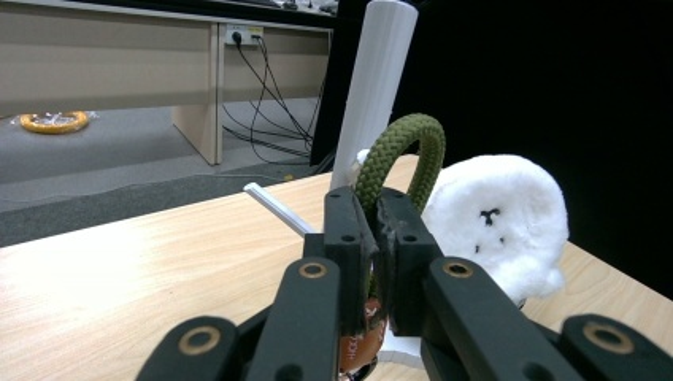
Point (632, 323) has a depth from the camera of 39.2 centimeters.
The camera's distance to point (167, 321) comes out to 28.2 centimeters.
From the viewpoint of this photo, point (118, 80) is 118.5 centimeters away.
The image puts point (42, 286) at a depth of 28.5 centimeters.
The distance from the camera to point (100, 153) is 152.6 centimeters.
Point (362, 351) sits 10.8 centimeters from the camera.
